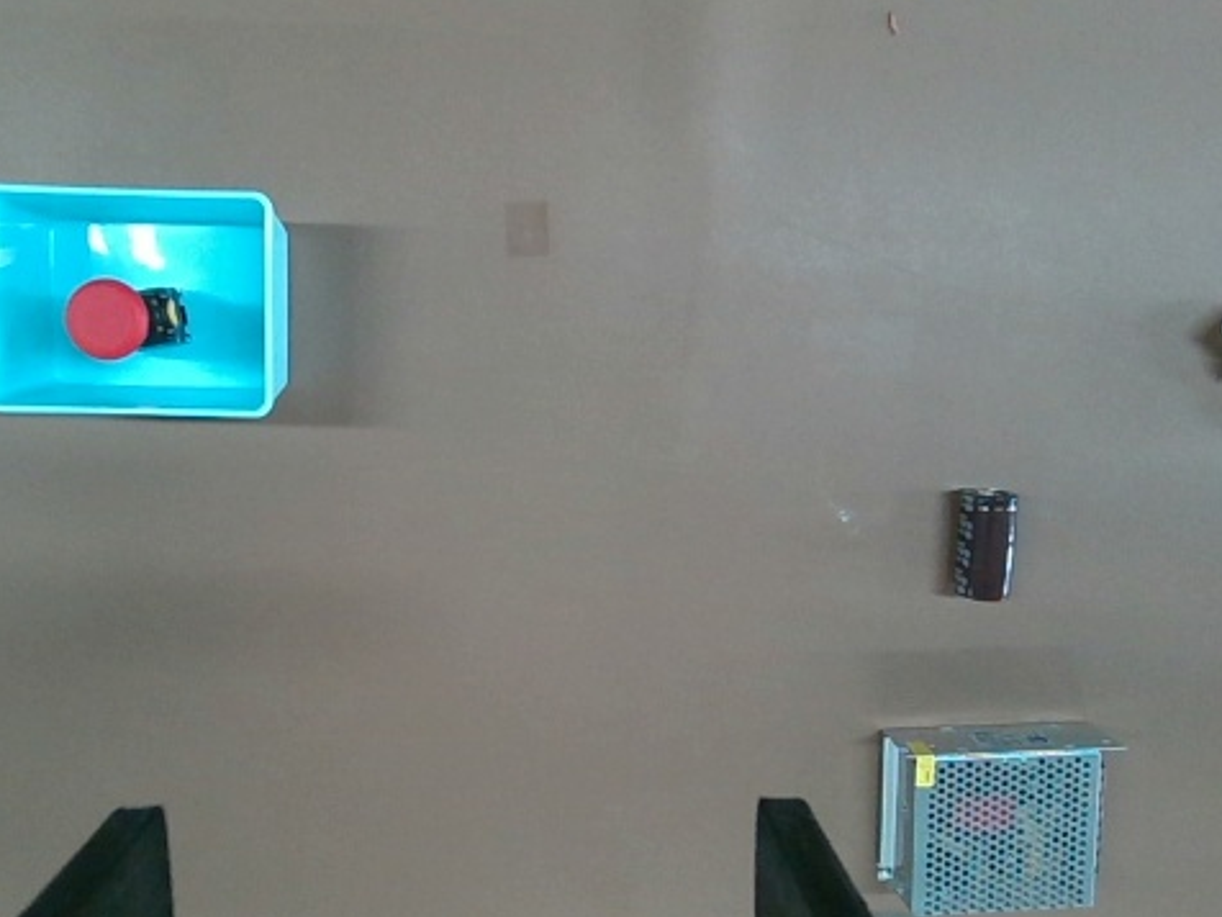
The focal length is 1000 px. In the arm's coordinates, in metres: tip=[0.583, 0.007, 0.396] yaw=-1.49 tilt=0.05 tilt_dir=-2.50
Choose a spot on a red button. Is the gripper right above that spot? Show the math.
Red button: pixel (103, 309)
Going straight down, the gripper lands at: (493, 466)
Gap right in the picture ~ -0.180 m
Gap up in the picture ~ 0.090 m
Picture right, in the arm's axes = (cos(yaw), sin(yaw)) = (cos(-1.49), sin(-1.49)) = (0.081, -0.997)
Picture up, in the arm's axes = (-sin(yaw), cos(yaw)) = (0.997, 0.081)
Move = gap right * picture right + gap up * picture up = -0.180 * (0.081, -0.997) + 0.090 * (0.997, 0.081) = (0.075, 0.187) m
Goal = tip + move = (0.583, 0.007) + (0.075, 0.187) = (0.658, 0.194) m
Length of the move = sqrt(0.075**2 + 0.187**2) = 0.201 m
Lined up (within 0.02 m)? 0.201 >= 0.02, so no
